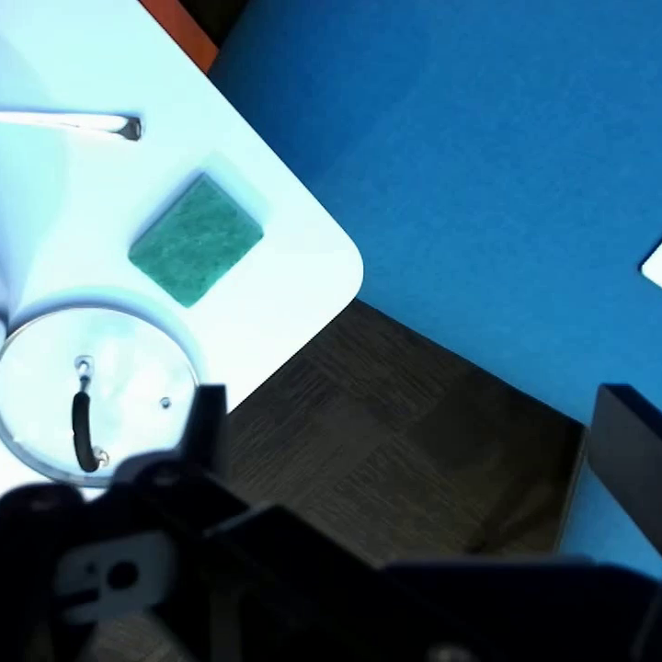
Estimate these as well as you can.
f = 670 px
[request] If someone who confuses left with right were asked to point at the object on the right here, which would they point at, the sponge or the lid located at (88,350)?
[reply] the lid
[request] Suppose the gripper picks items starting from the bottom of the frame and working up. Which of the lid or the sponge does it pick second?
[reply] the sponge
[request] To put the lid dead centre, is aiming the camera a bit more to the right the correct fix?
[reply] no
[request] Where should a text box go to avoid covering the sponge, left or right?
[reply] right
